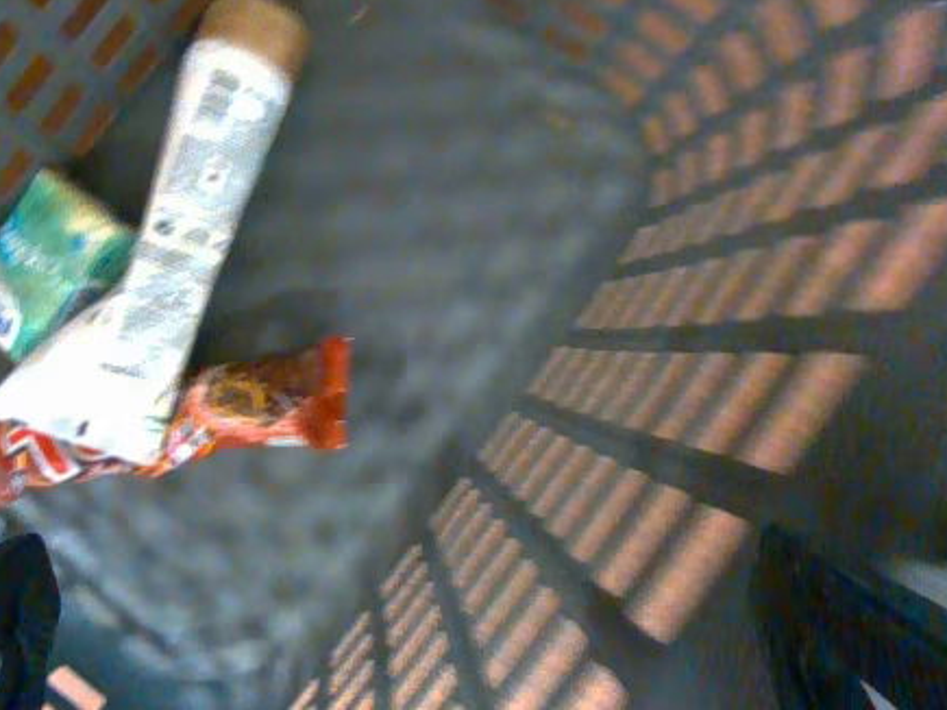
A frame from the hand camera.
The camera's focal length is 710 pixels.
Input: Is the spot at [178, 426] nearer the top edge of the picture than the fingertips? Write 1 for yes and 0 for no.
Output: 1.
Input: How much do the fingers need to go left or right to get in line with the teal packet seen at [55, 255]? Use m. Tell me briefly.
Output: Best guess: 0.149 m to the left.
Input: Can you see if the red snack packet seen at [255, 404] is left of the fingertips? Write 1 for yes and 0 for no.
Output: 1
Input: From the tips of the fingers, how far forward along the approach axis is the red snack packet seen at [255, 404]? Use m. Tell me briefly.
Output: Close to 0.187 m.
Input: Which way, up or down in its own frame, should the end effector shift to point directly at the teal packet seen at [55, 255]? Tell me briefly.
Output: Shift down.
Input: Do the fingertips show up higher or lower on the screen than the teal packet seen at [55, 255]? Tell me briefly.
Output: In the photo, the fingertips appear lower than the teal packet seen at [55, 255].
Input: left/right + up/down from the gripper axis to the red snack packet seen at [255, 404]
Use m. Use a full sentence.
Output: It's 0.066 m to the left and 0.094 m down in the gripper's frame.
